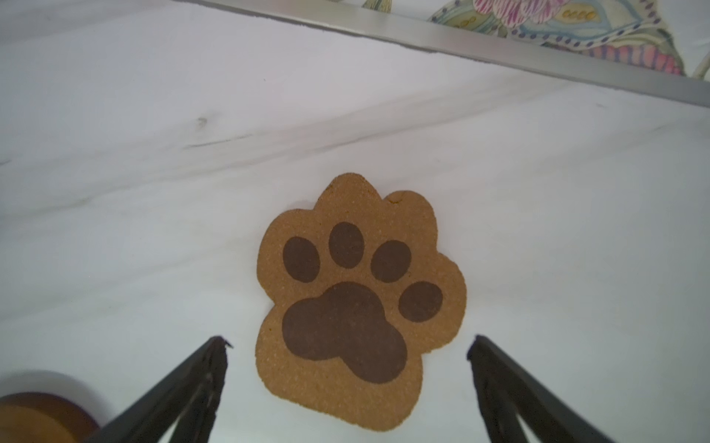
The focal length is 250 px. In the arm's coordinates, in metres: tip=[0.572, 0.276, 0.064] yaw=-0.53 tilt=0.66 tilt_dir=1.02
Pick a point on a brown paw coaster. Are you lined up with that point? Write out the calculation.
Brown paw coaster: pixel (363, 288)
Spot straight below the gripper: (342, 323)
Gap right in the picture ~ 0.012 m
Gap up in the picture ~ 0.017 m
Picture right, in the arm's axes = (cos(yaw), sin(yaw)) = (cos(-0.53), sin(-0.53)) = (0.863, -0.506)
Picture up, in the arm's axes = (-sin(yaw), cos(yaw)) = (0.506, 0.863)
Move = gap right * picture right + gap up * picture up = 0.012 * (0.863, -0.506) + 0.017 * (0.506, 0.863) = (0.019, 0.009) m
Target = tip + move = (0.572, 0.276) + (0.019, 0.009) = (0.591, 0.285) m
Distance to move = sqrt(0.019**2 + 0.009**2) = 0.021 m
Lined up (within 0.02 m)? 0.021 >= 0.02, so no
